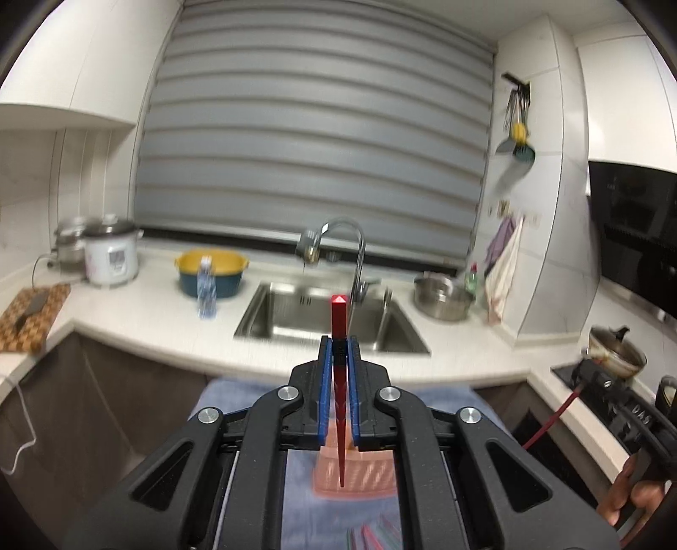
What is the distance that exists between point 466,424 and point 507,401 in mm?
979

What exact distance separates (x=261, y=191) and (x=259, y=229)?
6.42 inches

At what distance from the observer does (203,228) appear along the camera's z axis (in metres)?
1.030

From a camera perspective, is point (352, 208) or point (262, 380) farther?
point (352, 208)

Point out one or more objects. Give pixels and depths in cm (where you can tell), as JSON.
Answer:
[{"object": "steel sink", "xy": [313, 321], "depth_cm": 106.3}, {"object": "blue towel", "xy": [236, 394], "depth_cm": 51.9}, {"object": "metal bowl", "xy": [441, 298], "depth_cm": 92.7}, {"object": "bright red chopstick", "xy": [338, 321], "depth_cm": 11.1}, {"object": "small water bottle", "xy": [205, 288]}, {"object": "wooden cutting board", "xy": [31, 316]}]

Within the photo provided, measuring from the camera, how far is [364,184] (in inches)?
41.24

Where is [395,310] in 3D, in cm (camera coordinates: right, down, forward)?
(22.5, 14.3, 101.8)

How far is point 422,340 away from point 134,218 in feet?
4.522

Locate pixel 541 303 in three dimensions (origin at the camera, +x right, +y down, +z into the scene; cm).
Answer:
(76.0, 10.9, 75.7)

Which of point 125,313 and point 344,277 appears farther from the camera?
point 344,277

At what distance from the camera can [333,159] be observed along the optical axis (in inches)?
39.44

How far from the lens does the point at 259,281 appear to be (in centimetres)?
103.7

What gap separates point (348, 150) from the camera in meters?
0.995

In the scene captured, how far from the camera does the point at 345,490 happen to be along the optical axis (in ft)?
1.041

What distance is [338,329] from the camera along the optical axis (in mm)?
113

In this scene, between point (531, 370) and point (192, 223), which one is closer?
point (531, 370)

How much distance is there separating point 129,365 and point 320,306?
0.752 m

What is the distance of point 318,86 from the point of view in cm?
88.9
